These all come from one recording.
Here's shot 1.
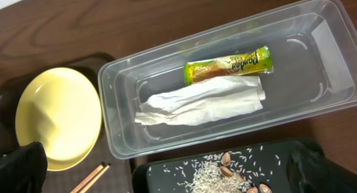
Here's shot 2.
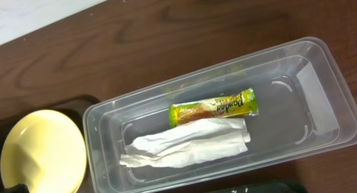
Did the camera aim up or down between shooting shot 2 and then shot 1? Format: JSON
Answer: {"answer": "down"}
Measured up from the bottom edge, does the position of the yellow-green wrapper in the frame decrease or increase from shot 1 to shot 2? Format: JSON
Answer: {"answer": "decrease"}
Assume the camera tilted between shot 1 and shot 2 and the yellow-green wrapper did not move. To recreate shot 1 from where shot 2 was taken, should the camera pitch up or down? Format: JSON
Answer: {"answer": "down"}
